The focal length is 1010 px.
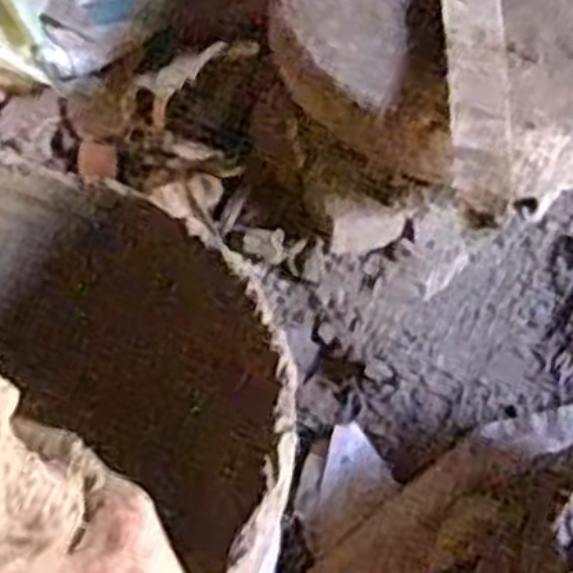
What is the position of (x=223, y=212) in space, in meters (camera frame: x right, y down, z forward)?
(-0.062, -0.073, 0.983)

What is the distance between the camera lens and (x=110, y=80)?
1.01 meters

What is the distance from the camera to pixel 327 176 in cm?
96.1

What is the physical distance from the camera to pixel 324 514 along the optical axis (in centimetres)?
87.9

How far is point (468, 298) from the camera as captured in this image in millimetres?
984

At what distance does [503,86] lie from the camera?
0.81m

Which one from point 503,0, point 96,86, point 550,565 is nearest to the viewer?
point 550,565

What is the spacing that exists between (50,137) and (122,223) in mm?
265

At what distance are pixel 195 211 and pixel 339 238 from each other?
0.458 ft

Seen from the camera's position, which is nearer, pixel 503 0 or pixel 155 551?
pixel 155 551

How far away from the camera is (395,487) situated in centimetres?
90.3

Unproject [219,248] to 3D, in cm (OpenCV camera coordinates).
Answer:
(-4.9, -2.8, 72.9)

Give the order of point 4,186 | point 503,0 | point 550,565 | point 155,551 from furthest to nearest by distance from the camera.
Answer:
1. point 503,0
2. point 4,186
3. point 550,565
4. point 155,551

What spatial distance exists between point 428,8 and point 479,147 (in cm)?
20.3

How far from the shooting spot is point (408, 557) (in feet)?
2.85

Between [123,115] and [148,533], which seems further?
[123,115]

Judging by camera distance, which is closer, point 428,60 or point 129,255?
point 129,255

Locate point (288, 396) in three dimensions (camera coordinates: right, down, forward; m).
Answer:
(0.001, 0.070, 0.648)

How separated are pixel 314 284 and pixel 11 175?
311 millimetres

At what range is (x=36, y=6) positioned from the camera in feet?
3.28

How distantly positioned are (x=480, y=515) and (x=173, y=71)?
0.52 meters

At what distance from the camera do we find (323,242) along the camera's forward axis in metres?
0.97

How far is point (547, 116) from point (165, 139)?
0.38m
